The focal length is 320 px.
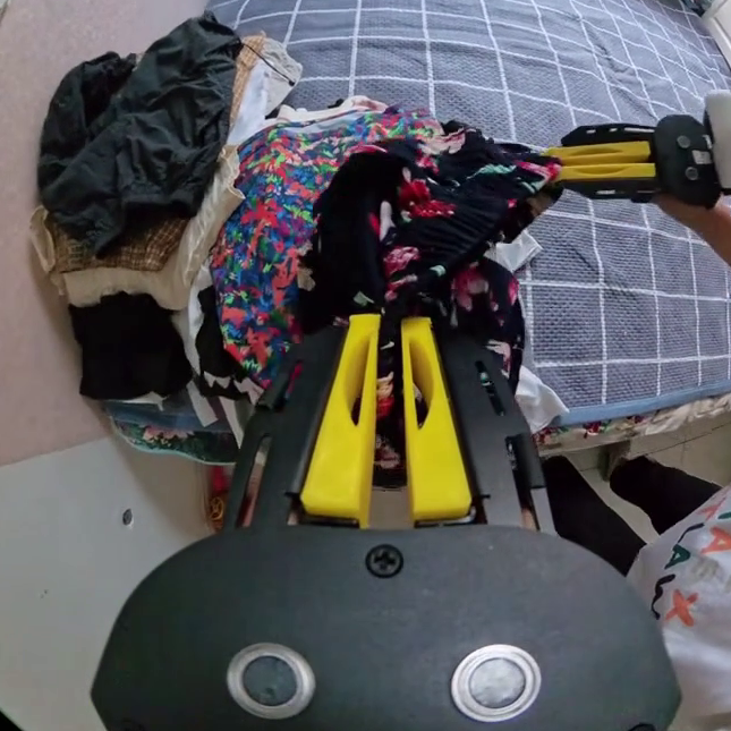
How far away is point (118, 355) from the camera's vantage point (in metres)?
0.500

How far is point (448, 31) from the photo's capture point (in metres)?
0.502

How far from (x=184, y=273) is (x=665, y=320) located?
38.92 inches

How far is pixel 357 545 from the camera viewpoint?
0.180 ft

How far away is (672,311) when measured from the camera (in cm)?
54.3

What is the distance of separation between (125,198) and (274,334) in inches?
12.30

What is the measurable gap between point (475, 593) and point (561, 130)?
0.860 metres

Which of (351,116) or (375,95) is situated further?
(375,95)

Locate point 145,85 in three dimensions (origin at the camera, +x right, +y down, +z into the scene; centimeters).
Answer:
(-39.1, -44.5, 32.4)

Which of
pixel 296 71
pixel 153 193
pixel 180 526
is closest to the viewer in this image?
pixel 153 193

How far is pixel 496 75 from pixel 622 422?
0.869m

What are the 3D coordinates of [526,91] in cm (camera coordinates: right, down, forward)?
(38.0, -64.3, 51.1)

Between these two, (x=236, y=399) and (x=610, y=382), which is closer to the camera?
(x=236, y=399)

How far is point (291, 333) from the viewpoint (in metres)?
0.320

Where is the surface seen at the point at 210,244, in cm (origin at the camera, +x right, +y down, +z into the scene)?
(-20.6, -15.1, 37.0)

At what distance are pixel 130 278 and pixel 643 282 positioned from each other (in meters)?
1.030

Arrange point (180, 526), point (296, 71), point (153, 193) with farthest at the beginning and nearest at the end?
point (180, 526) > point (296, 71) > point (153, 193)

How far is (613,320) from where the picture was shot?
54.8 centimetres

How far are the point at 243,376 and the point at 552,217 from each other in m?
0.645

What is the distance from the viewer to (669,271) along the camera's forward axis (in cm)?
53.8

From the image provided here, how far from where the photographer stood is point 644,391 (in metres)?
0.549

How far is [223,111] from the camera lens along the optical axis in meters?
0.349

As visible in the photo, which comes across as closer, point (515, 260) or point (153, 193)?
point (153, 193)
